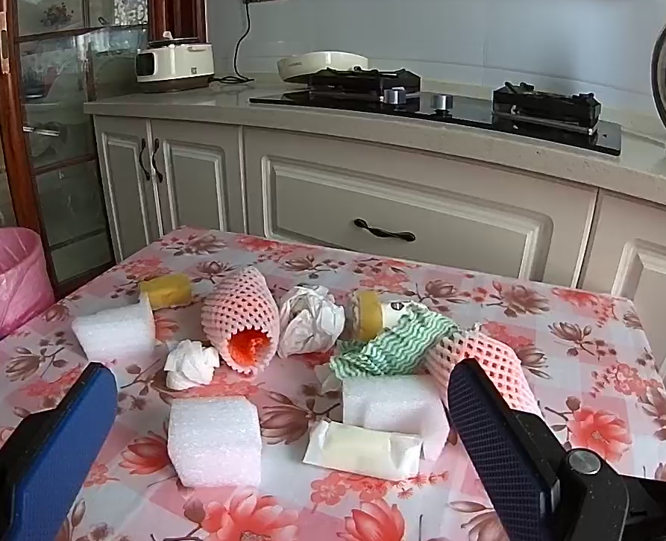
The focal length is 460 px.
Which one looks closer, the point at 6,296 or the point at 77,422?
the point at 77,422

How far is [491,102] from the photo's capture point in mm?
970

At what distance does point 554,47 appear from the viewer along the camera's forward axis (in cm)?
99.8

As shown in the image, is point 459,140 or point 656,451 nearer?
point 656,451

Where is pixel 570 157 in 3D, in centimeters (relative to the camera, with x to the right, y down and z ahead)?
(34.1, -15.3, 57.7)

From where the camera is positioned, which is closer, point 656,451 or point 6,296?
point 656,451

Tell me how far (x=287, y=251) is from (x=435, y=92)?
0.778 metres

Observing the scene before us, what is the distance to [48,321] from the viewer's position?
0.533m

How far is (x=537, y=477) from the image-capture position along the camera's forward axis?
78 mm

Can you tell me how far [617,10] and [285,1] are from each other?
1.084 metres

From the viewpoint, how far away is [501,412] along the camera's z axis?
0.099 metres

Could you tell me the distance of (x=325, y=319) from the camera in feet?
1.565

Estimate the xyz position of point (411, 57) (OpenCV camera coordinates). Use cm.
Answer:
(24.4, -62.3, 124.9)

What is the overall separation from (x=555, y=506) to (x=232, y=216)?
108.0cm

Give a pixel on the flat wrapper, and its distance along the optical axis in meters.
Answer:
(367,448), 0.356 meters

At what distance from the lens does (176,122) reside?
1097 millimetres

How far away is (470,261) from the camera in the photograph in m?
0.769

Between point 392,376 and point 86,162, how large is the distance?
64.10 inches
